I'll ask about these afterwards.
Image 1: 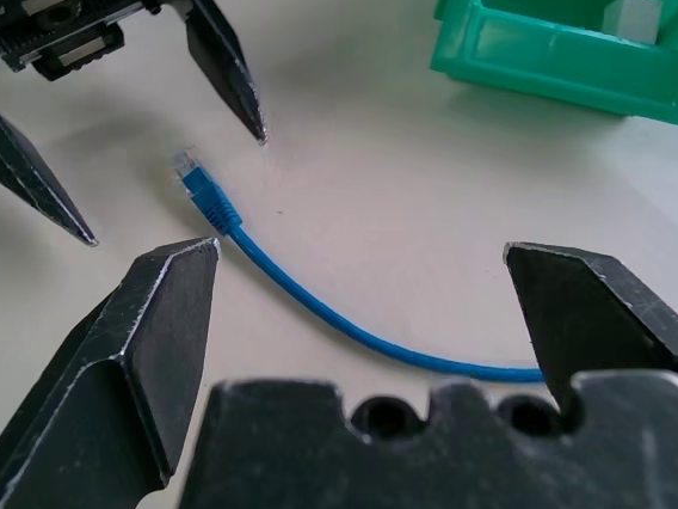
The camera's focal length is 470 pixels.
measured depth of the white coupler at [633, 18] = 21.7 cm
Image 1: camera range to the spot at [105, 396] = 6.0 cm
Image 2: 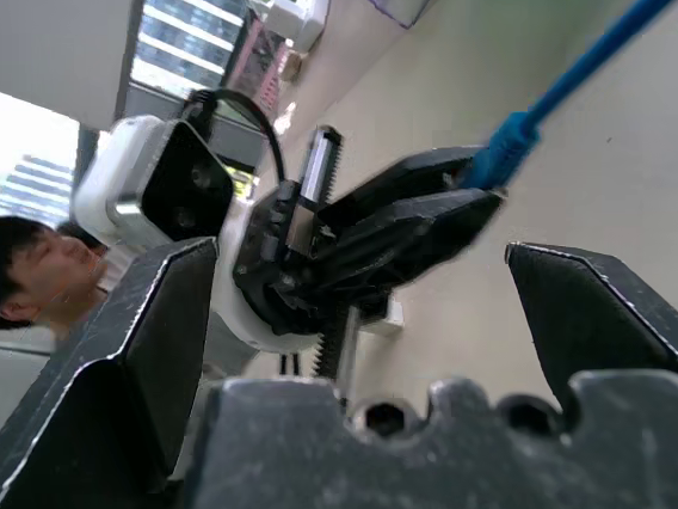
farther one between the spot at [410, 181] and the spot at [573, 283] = The spot at [410, 181]
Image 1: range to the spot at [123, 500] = 6.3 cm
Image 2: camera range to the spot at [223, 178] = 17.4 cm
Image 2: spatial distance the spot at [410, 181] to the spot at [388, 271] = 3.3 cm
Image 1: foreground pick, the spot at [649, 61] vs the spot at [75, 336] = The spot at [75, 336]
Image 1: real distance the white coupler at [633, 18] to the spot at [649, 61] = 4.2 cm
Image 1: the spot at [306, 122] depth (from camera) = 21.4 cm
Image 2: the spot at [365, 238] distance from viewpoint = 14.0 cm
